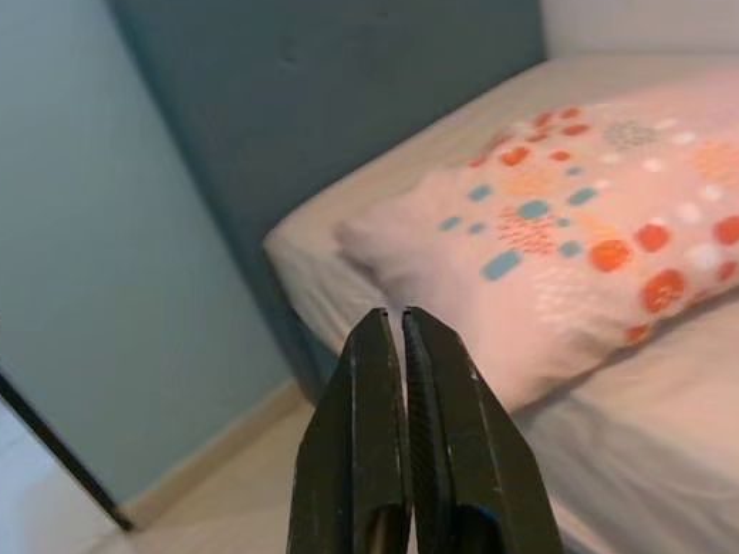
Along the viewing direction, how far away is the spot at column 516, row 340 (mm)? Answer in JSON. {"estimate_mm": 530}
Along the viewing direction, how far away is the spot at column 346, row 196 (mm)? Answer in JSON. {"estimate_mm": 1005}
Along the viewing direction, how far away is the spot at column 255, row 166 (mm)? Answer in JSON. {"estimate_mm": 980}
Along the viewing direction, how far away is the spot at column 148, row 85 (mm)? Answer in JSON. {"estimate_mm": 883}
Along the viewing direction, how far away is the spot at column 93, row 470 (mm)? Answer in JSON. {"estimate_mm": 1045}
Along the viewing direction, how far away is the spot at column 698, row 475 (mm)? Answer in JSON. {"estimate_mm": 478}
